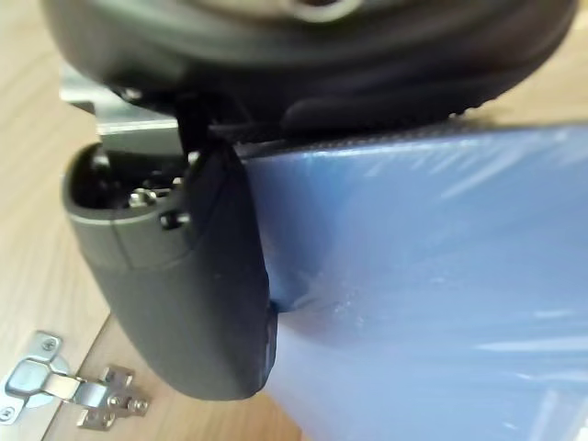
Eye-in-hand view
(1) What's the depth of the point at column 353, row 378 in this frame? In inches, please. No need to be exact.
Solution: About 5 inches.
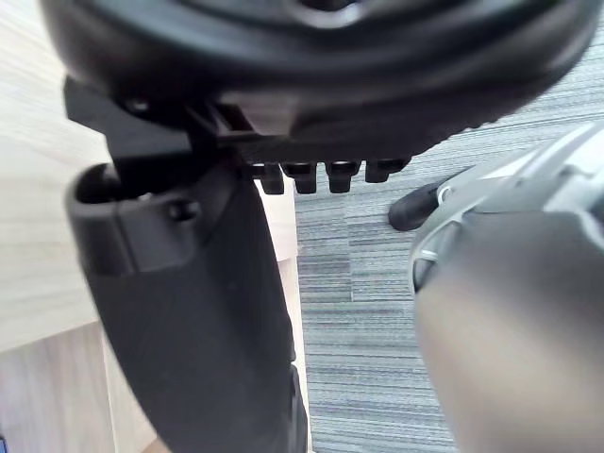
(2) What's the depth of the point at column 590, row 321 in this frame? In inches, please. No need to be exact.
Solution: About 4 inches.
